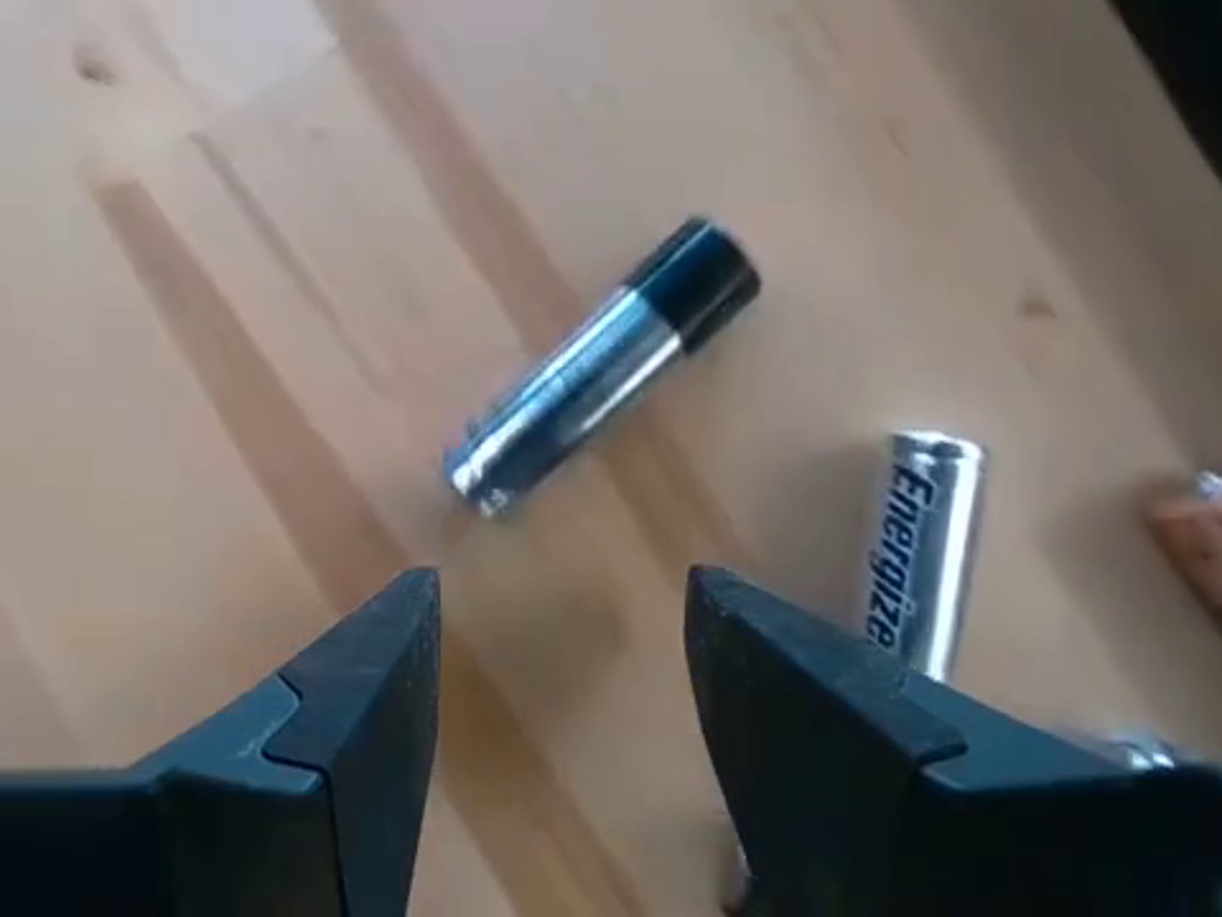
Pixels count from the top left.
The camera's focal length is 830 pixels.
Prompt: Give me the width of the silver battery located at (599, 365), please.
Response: approx. 1.1 cm

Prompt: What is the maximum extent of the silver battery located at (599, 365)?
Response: approx. 4.8 cm

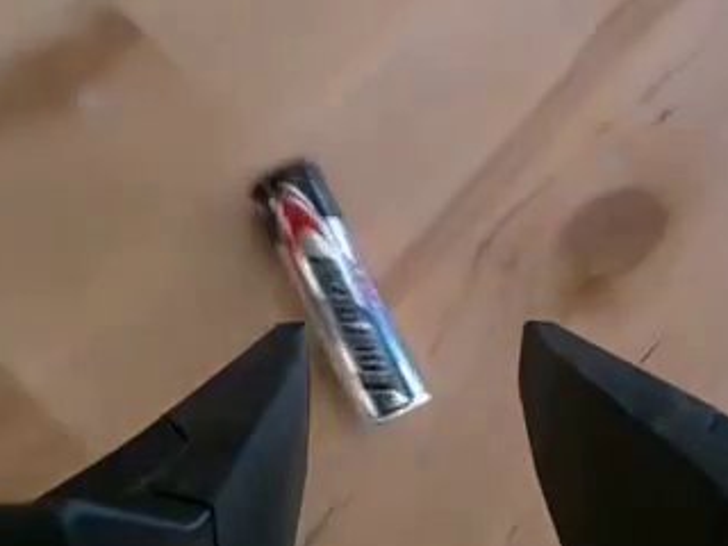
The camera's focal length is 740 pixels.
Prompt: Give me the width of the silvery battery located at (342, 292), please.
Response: approx. 1.3 cm

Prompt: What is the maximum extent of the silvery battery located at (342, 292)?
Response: approx. 5.2 cm

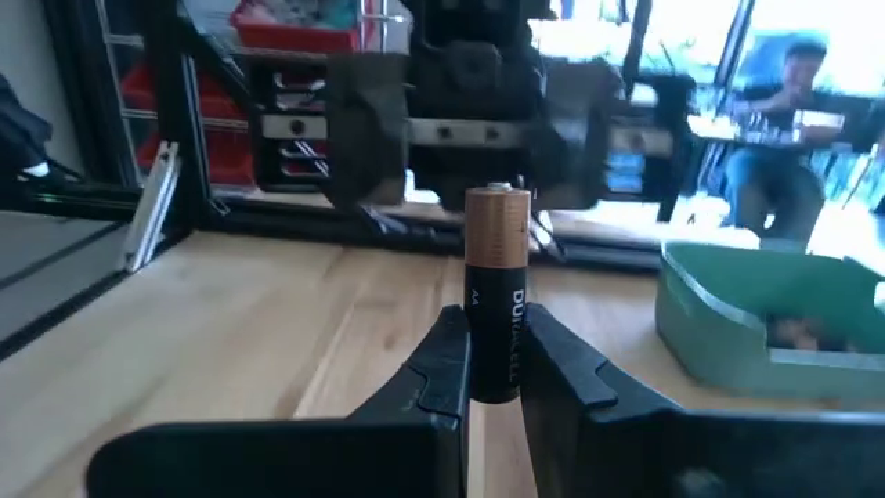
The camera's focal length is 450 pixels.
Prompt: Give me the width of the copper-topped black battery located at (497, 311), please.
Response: approx. 1.3 cm

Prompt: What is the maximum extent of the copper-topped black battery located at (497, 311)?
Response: approx. 4.9 cm

